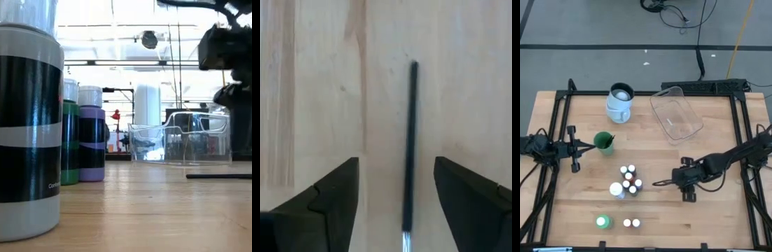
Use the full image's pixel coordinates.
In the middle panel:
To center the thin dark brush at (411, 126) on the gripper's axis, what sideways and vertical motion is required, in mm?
right: 12 mm, up: 8 mm
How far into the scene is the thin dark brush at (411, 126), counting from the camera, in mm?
139 mm
